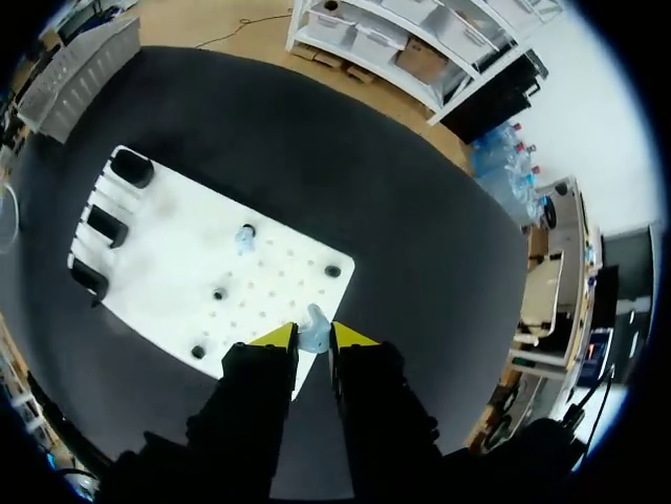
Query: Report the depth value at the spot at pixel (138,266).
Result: 0.154 m
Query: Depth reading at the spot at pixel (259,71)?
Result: 0.209 m
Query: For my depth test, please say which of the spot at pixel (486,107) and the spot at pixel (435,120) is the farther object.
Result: the spot at pixel (435,120)
